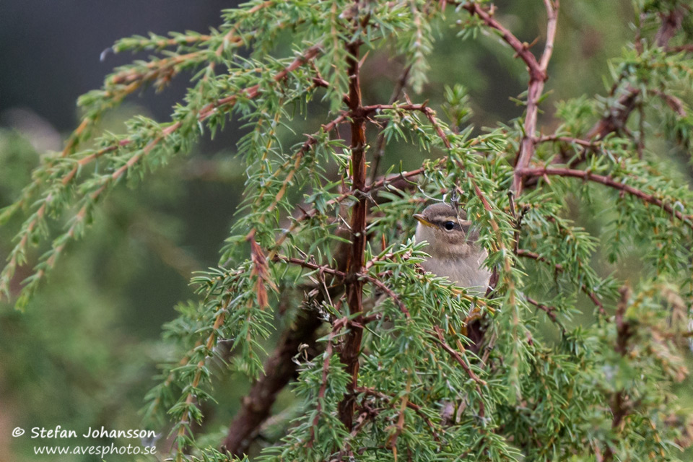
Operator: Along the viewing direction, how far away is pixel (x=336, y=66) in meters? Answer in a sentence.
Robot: The range from the camera to pixel (x=336, y=66) is 0.315 m.
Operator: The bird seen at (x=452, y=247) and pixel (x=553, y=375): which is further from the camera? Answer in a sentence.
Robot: Seen from the camera, of the bird seen at (x=452, y=247) and pixel (x=553, y=375) the further one is the bird seen at (x=452, y=247).
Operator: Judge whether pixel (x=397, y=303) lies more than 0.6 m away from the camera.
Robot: No
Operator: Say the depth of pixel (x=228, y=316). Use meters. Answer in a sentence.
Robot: Relative to the camera, pixel (x=228, y=316) sits at a depth of 0.333 m.
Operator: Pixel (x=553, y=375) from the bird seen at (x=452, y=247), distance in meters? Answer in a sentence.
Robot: The Euclidean distance from pixel (x=553, y=375) to the bird seen at (x=452, y=247) measures 0.189 m.
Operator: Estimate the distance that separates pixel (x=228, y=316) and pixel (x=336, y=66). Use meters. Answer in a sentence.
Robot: A straight line from pixel (x=228, y=316) to pixel (x=336, y=66) would be 0.091 m long.
